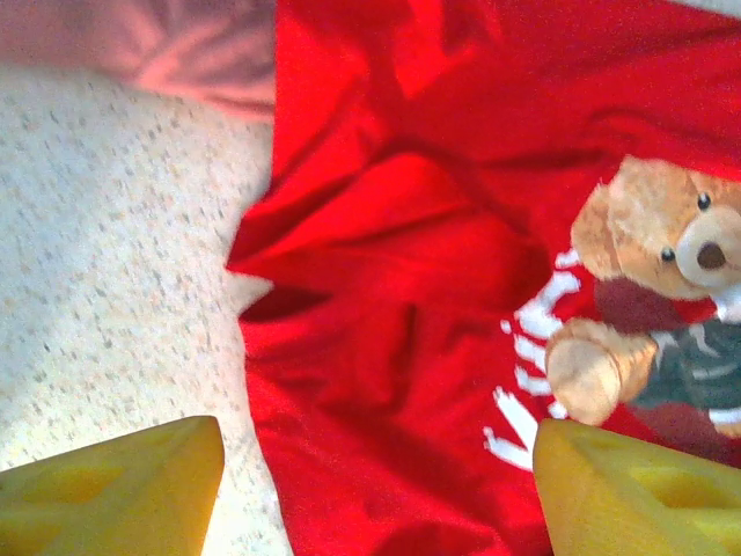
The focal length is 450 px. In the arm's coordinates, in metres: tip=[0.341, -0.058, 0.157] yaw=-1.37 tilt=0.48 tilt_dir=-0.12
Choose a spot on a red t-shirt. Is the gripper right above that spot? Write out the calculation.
Red t-shirt: at (448, 132)
Where the gripper would land: (336, 346)
Gap right in the picture ≈ 0.053 m
Gap up in the picture ≈ 0.101 m
Picture right, in the arm's axes = (cos(yaw), sin(yaw)) = (cos(-1.37), sin(-1.37)) = (0.199, -0.980)
Picture up, in the arm's axes = (-sin(yaw), cos(yaw)) = (0.980, 0.199)
Move = gap right × picture right + gap up × picture up = 0.053 × (0.199, -0.980) + 0.101 × (0.980, 0.199) = (0.110, -0.032) m
Target = tip + move = (0.341, -0.058) + (0.110, -0.032) = (0.451, -0.090) m
Length of the move = √(0.110² + (-0.032)²) = 0.115 m
Lined up (within 0.02 m)? 0.115 ≥ 0.02, so no
